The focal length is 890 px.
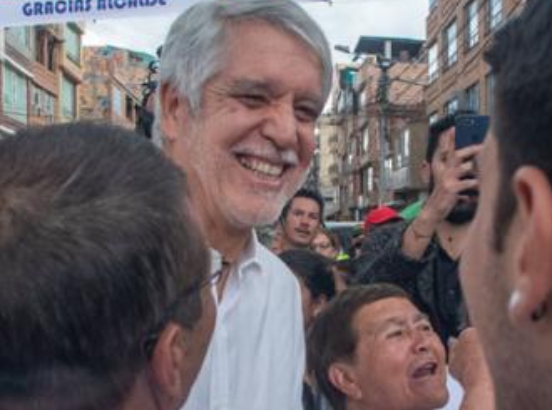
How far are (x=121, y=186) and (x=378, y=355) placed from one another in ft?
5.17

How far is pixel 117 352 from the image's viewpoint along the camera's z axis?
1208 millimetres

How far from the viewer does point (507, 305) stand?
0.88m

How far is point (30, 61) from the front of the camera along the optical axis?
44.7 meters

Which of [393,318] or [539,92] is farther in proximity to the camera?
[393,318]

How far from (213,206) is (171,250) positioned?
103cm

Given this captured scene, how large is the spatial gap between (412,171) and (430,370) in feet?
102

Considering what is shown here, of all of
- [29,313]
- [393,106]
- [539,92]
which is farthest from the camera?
[393,106]

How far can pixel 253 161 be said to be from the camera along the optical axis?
7.52 ft

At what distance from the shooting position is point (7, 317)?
1176 millimetres

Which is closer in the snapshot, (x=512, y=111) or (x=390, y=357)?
(x=512, y=111)

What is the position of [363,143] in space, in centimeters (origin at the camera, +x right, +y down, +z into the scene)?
(657, -457, 6603)

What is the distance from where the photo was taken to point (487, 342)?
0.94 meters

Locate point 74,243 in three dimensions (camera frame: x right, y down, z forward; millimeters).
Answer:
(-254, 50, 1173)

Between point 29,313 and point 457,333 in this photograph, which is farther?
point 457,333

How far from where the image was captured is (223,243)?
2305mm

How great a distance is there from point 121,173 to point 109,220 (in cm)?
8

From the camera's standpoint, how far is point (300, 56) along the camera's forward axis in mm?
2289

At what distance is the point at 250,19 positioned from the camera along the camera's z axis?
228 cm

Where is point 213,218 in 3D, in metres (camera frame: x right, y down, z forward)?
(-0.15, 0.04, 2.29)

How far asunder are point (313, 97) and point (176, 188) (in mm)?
1109

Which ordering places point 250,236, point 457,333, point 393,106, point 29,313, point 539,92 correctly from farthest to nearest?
point 393,106 → point 457,333 → point 250,236 → point 29,313 → point 539,92

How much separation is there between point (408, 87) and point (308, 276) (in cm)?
4857
